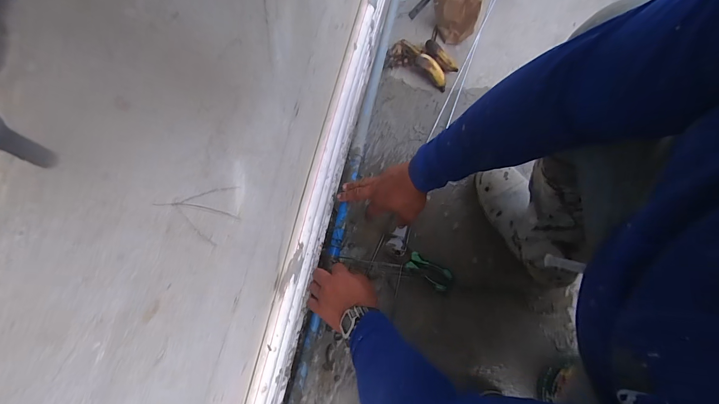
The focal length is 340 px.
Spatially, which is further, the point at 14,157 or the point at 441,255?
the point at 441,255

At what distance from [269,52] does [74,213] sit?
16.6 cm

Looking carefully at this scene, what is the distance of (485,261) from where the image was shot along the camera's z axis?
770 mm

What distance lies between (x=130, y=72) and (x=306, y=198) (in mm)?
396

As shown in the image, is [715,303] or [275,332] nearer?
[715,303]

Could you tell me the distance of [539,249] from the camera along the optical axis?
0.656m

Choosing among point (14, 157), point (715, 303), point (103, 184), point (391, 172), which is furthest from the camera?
point (391, 172)

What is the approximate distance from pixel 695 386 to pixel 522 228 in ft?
1.800

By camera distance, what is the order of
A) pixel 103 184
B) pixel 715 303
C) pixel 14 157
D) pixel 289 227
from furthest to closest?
pixel 289 227 → pixel 715 303 → pixel 103 184 → pixel 14 157

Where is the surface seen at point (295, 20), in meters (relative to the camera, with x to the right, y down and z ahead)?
(-0.050, -0.143, 0.265)

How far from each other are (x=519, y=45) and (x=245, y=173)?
88.6 cm

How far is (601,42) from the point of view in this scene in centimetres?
31.2

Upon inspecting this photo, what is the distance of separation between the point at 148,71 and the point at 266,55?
0.409 feet

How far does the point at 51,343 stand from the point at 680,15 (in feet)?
1.292

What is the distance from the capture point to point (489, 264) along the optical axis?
77.0 centimetres

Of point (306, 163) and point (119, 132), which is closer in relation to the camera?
point (119, 132)

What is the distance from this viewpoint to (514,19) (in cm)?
91.1

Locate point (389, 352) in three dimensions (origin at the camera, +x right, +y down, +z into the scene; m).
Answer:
(0.037, 0.186, 0.423)

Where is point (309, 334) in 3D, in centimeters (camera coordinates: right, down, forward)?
(-9.8, 26.0, 66.6)

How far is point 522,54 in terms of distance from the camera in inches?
33.95

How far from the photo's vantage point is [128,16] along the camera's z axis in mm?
93

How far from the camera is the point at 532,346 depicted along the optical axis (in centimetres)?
73.5

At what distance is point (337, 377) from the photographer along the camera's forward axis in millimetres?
718
